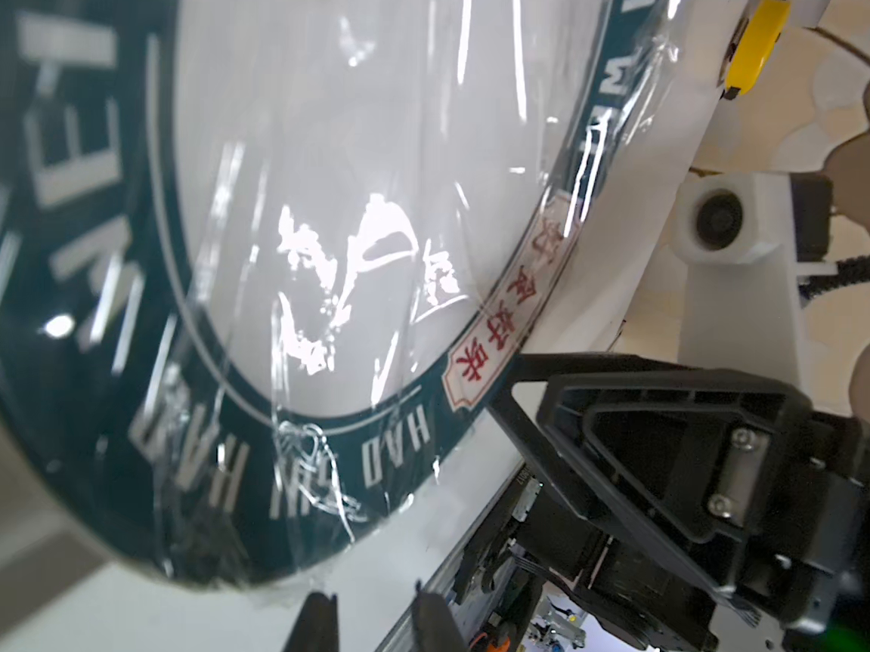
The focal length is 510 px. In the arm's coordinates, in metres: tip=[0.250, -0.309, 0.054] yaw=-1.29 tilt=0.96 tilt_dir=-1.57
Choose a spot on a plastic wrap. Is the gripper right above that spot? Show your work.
Plastic wrap: pixel (276, 112)
Going straight down, the gripper lands at: (259, 521)
Error right in the image ≈ 0.014 m
Error up in the image ≈ 0.078 m
Image right, in the arm's axes = (cos(yaw), sin(yaw)) = (cos(-1.29), sin(-1.29)) = (0.277, -0.961)
Image up, in the arm's axes = (-sin(yaw), cos(yaw)) = (0.961, 0.277)
Move = error right * image right + error up * image up = 0.014 * (0.277, -0.961) + 0.078 * (0.961, 0.277) = (0.079, 0.008) m
New position = tip + move = (0.250, -0.309) + (0.079, 0.008) = (0.329, -0.301) m
Distance to move = sqrt(0.079^2 + 0.008^2) = 0.079 m
Lined up (within 0.02 m)? 0.079 >= 0.02, so no
